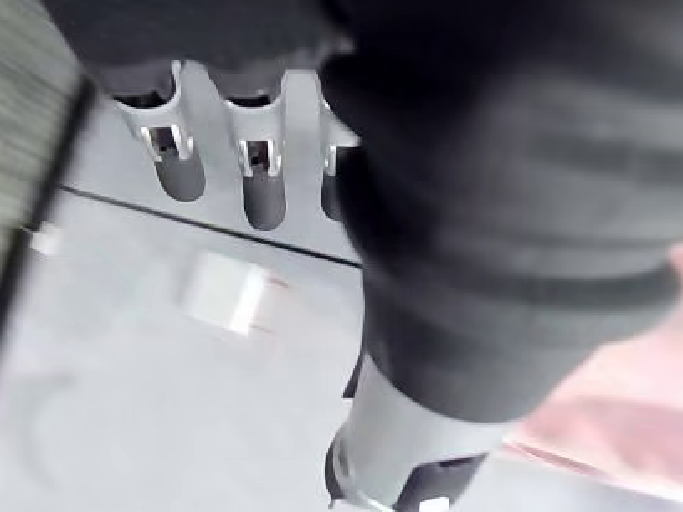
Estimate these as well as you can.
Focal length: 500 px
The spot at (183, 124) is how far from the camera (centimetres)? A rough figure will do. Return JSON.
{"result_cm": 15}
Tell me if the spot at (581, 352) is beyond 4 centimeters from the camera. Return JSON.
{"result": true}
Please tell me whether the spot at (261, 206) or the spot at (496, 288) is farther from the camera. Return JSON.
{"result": "spot at (261, 206)"}
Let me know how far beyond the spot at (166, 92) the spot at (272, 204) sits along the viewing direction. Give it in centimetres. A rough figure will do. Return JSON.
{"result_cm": 7}
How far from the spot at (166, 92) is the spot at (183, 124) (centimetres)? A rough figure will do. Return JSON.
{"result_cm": 2}
